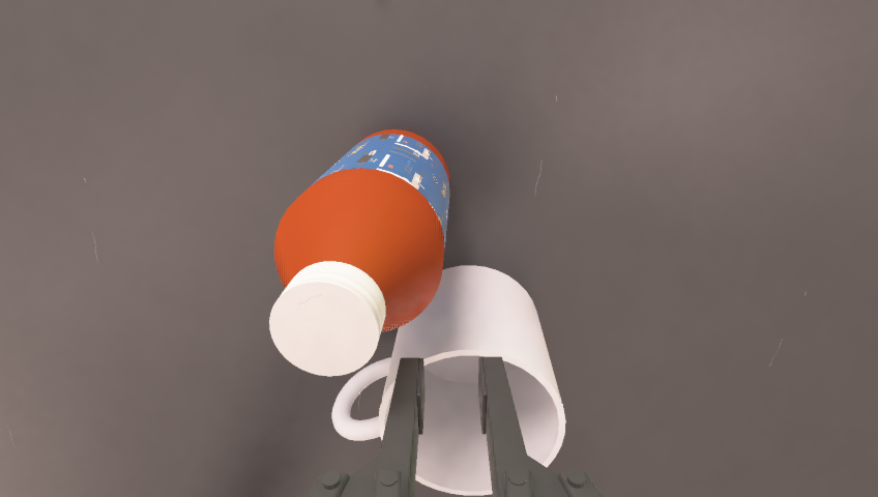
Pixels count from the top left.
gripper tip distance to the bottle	6.6 cm
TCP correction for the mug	right 0.2 cm, down 8.8 cm
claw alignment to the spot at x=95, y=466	left 26.9 cm, down 18.1 cm
